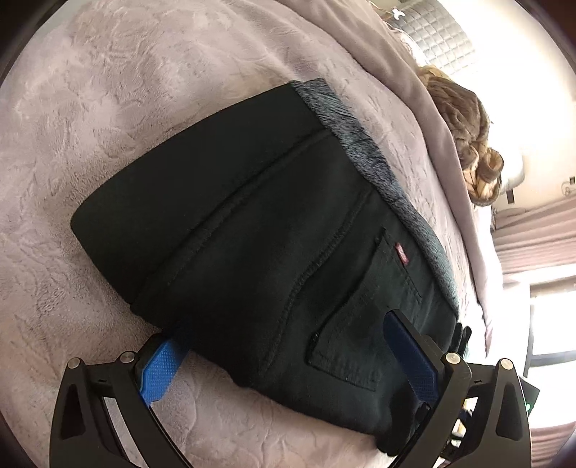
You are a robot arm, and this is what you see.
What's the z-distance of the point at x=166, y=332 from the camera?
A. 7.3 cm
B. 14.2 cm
A. 7.3 cm

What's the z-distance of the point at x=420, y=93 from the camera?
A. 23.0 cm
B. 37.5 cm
A. 23.0 cm

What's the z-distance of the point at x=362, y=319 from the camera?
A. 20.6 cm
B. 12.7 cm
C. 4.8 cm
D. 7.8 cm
B. 12.7 cm

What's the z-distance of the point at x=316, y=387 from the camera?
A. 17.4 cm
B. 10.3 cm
B. 10.3 cm

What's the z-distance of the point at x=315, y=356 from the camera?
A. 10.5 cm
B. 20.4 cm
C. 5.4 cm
A. 10.5 cm

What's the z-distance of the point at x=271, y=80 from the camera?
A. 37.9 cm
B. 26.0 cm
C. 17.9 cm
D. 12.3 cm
D. 12.3 cm

